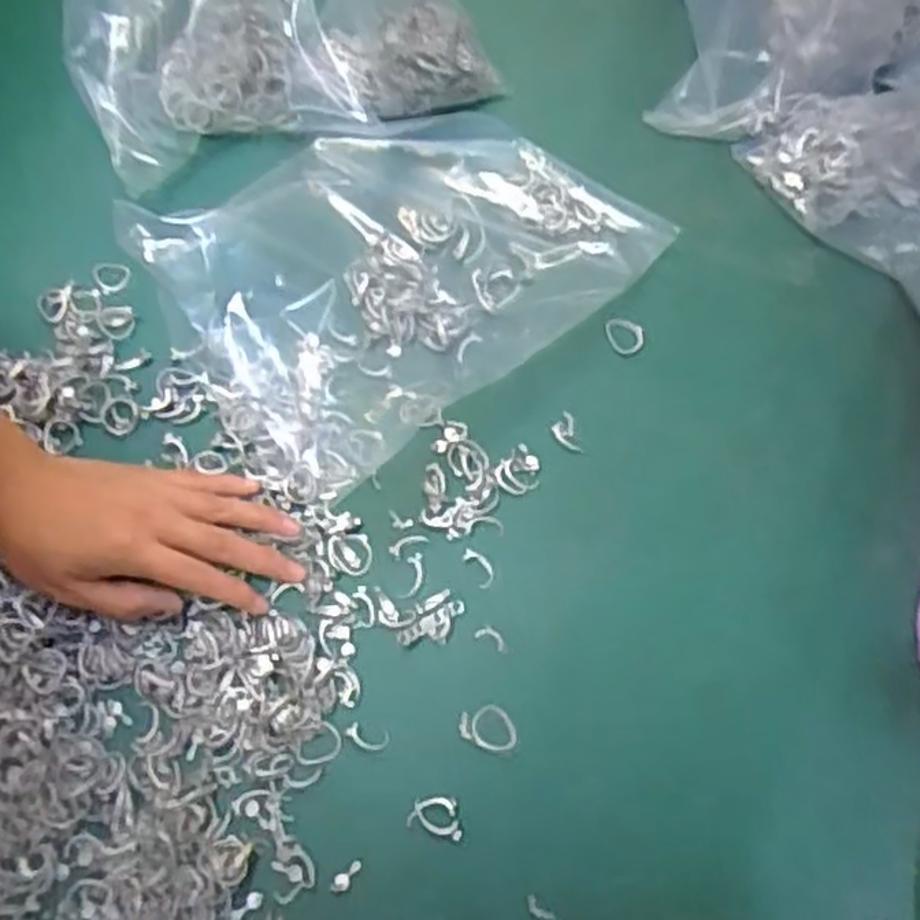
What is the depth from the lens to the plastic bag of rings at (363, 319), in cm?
55.1
